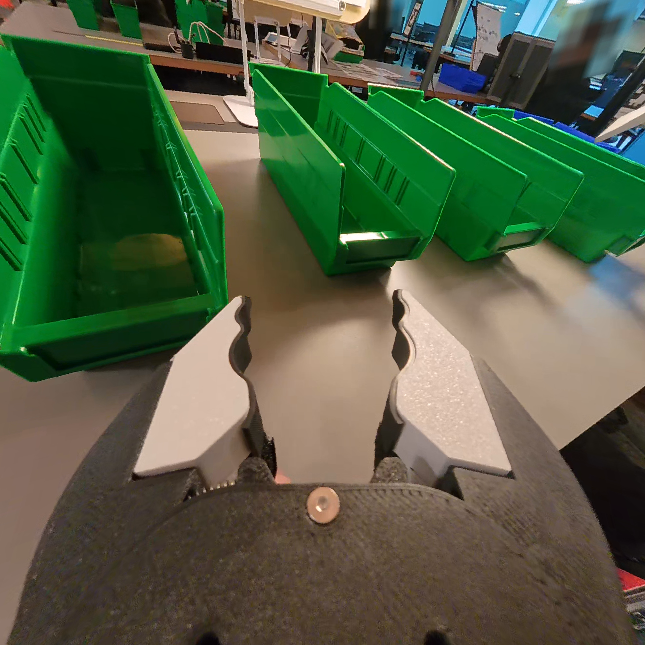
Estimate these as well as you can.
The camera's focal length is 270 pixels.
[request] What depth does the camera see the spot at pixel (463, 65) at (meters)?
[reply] 3.670 m
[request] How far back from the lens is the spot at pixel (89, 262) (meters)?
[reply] 0.219 m
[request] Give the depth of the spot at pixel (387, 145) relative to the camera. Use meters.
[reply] 0.276 m
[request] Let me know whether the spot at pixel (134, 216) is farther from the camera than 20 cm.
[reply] yes
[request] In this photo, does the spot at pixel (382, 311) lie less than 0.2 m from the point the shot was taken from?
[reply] no
